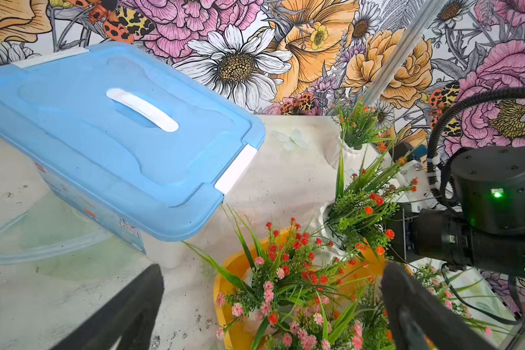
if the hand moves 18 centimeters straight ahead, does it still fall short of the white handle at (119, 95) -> Yes
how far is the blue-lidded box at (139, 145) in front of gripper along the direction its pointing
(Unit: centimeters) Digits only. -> 19.1
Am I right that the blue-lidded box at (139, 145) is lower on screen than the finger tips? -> No
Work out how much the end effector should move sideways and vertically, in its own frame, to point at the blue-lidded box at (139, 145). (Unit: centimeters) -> 17.0 left, then 3.3 down
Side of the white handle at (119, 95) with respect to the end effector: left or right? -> left
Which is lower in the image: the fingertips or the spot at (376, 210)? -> The fingertips
